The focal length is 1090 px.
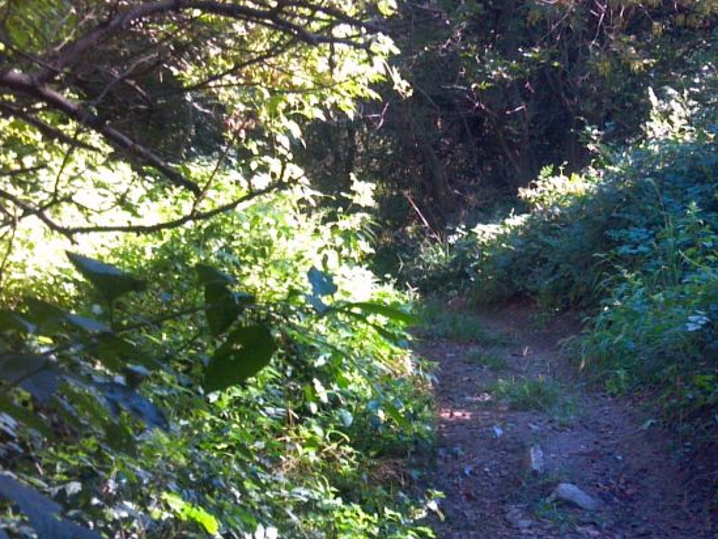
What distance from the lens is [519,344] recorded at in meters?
11.9

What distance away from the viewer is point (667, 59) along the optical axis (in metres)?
16.7

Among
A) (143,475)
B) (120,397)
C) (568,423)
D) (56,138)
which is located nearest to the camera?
(120,397)

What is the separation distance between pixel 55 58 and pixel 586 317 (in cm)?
912

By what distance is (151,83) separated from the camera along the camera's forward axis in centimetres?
591

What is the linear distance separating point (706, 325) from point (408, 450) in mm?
2532

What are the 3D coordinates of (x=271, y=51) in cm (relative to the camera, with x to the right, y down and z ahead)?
(-27, -68, 355)

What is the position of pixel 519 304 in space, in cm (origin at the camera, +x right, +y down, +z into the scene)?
(203, 44, 1366)

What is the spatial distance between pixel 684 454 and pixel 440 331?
4.63m

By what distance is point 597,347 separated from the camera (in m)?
10.3

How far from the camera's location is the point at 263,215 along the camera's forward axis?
317 inches

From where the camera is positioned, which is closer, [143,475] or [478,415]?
[143,475]

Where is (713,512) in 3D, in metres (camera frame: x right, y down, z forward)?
(2.39, 1.63, 7.11)

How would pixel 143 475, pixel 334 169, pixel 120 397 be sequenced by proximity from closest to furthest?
pixel 120 397
pixel 143 475
pixel 334 169

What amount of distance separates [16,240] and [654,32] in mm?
13151

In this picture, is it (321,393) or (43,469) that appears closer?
(43,469)

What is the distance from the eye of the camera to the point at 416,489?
7.09 meters

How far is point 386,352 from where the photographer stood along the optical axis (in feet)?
26.4

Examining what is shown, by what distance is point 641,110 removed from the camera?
1644 centimetres

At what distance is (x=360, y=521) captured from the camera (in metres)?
5.63

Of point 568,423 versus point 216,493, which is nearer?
point 216,493

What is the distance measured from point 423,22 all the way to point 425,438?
932cm

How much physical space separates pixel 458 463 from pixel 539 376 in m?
2.65
